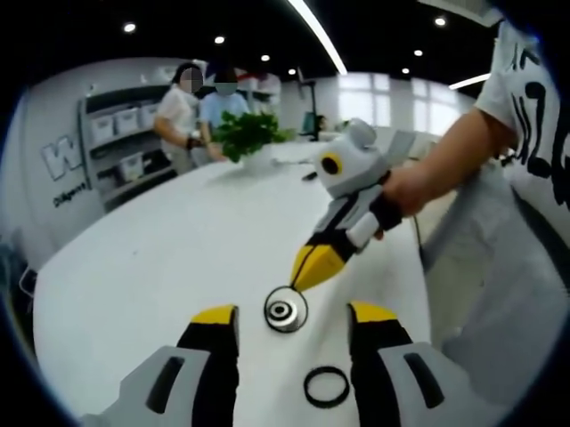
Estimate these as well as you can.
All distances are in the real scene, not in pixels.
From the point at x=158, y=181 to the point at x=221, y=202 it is 215 centimetres.
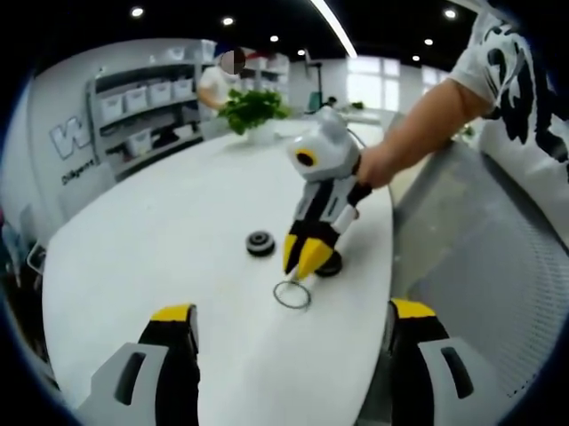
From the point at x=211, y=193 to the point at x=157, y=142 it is 217 centimetres.
